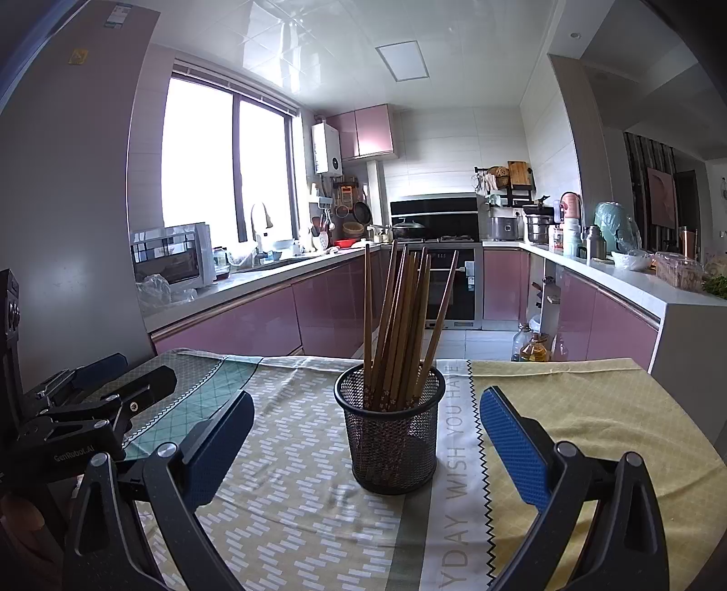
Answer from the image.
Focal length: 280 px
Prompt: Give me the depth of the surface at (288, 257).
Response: approx. 2.028 meters

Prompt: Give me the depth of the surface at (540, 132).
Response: approx. 1.647 meters

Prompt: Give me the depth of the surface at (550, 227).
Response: approx. 1.544 meters

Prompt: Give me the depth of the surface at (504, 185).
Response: approx. 2.277 meters

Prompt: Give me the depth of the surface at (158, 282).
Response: approx. 0.611 meters

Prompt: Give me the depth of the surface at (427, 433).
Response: approx. 0.200 meters

